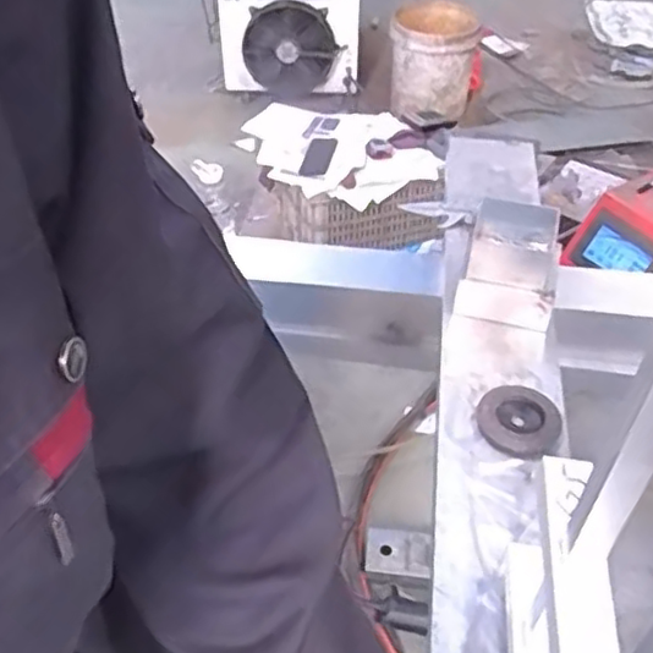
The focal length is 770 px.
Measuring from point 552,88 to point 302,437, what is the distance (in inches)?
86.49

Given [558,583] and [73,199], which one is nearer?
[73,199]

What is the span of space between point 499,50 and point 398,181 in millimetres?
1020

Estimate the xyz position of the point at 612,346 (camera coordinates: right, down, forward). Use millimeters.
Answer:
(412, 29, 1128)

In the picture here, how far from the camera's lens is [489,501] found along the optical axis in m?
0.814

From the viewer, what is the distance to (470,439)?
2.902 ft

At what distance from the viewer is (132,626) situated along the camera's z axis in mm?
472

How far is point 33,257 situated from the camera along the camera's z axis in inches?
9.57

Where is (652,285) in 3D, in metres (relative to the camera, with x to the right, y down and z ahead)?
(0.457, -0.058, 1.098)

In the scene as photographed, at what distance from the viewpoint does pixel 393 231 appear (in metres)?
1.895

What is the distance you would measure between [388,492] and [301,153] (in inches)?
34.94

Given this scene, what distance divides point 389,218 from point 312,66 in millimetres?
791

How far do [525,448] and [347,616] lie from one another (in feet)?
1.428

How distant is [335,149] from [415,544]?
102.4cm

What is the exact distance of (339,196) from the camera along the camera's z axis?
1.838 metres

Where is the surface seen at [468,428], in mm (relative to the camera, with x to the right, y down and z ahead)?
(165, 119, 904)

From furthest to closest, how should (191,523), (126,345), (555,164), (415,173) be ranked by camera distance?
(555,164), (415,173), (191,523), (126,345)

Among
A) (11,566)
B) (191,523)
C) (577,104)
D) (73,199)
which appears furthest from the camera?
(577,104)

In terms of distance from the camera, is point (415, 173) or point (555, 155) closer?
point (415, 173)

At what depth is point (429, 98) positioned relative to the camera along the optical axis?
2289 millimetres

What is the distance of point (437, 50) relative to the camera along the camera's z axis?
7.185ft

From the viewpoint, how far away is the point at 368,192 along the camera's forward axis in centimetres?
187.5

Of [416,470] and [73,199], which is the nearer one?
[73,199]
